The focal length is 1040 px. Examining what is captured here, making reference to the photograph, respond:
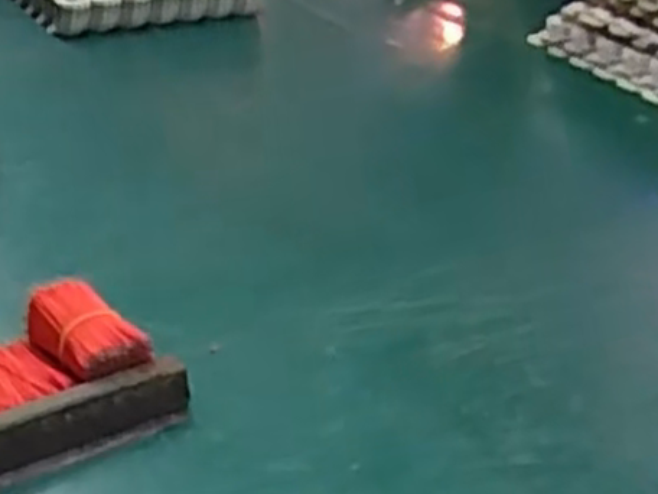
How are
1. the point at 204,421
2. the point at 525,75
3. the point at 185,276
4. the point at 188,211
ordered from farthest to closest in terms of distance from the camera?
the point at 525,75 > the point at 188,211 > the point at 185,276 > the point at 204,421

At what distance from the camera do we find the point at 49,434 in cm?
43.8

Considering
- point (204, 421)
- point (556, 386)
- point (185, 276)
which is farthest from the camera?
point (185, 276)

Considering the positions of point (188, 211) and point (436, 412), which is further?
point (188, 211)

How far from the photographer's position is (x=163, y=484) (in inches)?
17.06

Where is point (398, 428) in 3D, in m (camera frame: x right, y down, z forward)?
(0.032, 0.084, 0.483)

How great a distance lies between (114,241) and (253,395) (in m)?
0.203

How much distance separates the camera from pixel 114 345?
1.529 ft

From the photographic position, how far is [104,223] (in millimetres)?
679

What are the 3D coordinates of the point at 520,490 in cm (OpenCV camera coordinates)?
(8.2, 10.6, 45.8)

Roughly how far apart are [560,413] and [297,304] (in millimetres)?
148

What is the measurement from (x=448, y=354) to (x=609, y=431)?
0.287ft

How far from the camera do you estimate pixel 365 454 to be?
18.31 inches

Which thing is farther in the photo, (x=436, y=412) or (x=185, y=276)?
(x=185, y=276)

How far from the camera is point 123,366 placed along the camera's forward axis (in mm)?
467

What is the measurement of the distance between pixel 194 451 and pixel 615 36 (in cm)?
67.9

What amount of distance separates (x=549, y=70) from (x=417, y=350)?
548mm

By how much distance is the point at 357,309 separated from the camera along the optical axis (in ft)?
1.886

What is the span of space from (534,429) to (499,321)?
94 millimetres

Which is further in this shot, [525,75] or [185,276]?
[525,75]

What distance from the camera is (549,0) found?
1095mm

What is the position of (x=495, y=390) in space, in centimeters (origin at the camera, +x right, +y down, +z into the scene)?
(8.1, 7.1, 52.0)

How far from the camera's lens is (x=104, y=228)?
2.188ft
